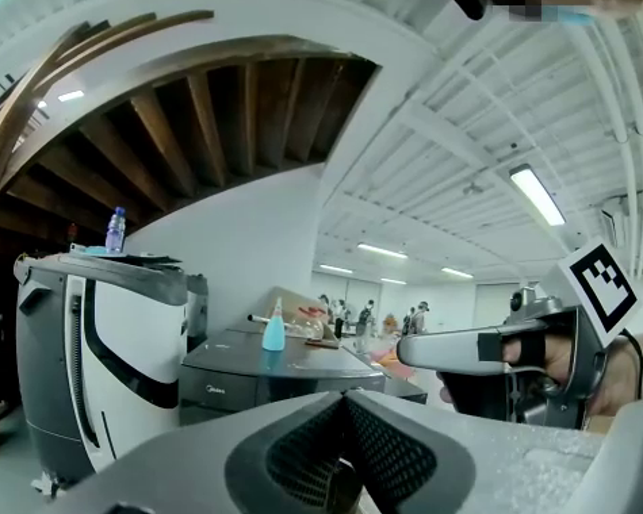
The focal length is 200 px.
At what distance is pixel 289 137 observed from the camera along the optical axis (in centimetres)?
176.6

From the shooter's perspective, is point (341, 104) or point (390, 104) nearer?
point (390, 104)

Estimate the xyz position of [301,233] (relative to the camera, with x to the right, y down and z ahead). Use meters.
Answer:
(-0.213, -0.249, 2.151)

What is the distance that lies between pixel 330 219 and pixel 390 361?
2.697 meters

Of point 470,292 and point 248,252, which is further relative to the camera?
point 470,292

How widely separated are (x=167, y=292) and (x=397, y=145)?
85.89 inches

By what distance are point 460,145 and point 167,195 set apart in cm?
252.7

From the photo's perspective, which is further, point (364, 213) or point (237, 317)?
point (364, 213)

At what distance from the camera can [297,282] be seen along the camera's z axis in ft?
6.848

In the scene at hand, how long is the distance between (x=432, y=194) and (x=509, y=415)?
2832mm

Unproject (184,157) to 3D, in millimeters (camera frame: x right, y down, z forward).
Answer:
(-1034, -771, 1375)

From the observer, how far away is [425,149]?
1806 mm

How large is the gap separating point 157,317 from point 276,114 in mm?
1439

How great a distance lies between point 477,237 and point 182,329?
4181mm

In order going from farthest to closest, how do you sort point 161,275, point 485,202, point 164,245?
1. point 485,202
2. point 164,245
3. point 161,275

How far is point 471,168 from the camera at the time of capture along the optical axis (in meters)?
1.766

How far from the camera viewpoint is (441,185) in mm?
2215

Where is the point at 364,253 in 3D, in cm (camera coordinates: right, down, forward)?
(100.4, -9.0, 470.3)

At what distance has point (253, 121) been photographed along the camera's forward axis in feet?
4.421

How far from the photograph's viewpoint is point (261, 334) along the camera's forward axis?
96.1 cm

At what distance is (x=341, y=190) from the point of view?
2489mm

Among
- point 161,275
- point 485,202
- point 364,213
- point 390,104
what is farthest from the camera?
point 364,213

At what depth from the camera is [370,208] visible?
3157mm
